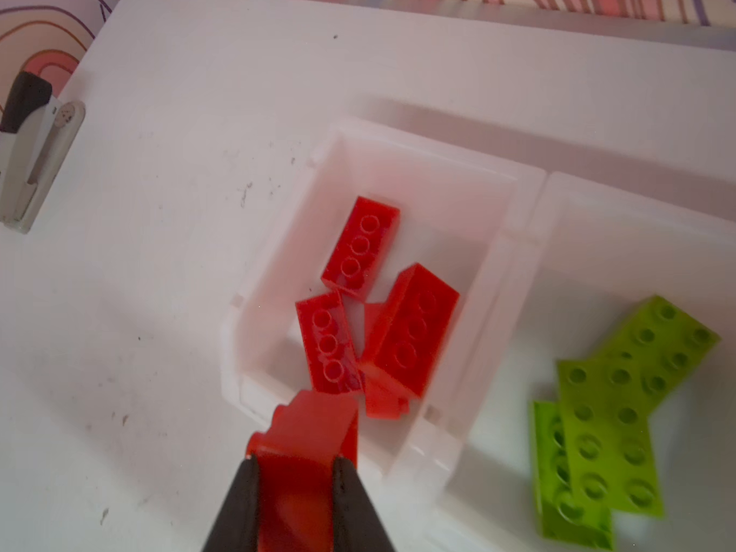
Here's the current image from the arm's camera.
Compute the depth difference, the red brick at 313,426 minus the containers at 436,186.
-13.4 cm
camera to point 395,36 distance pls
33.8 cm
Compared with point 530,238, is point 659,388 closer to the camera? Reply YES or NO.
NO
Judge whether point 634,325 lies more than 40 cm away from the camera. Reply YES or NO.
NO
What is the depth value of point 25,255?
31.2 cm
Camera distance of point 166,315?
28.0 cm
